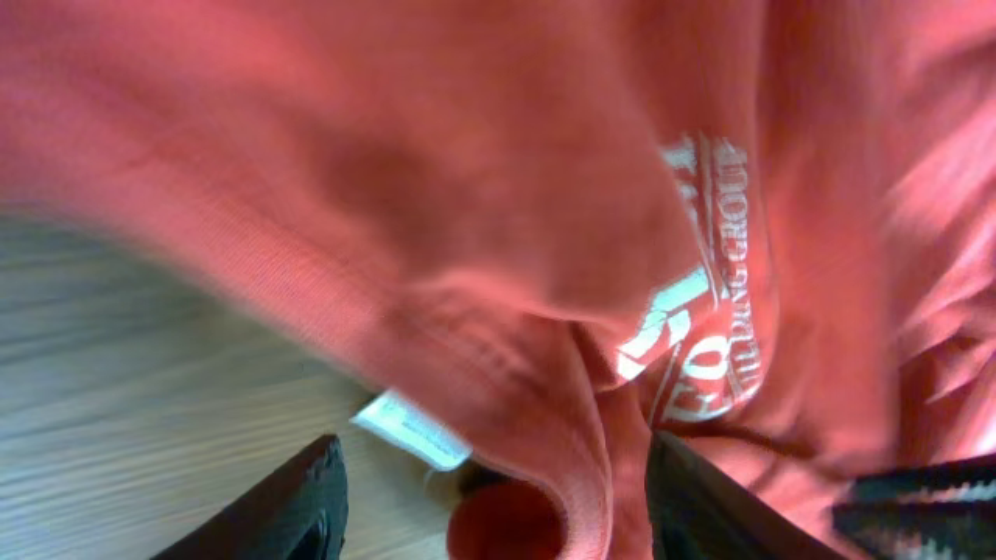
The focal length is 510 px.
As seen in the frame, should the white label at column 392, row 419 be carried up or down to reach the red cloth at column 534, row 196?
up
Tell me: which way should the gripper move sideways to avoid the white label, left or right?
right
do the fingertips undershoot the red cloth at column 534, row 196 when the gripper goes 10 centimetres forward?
No
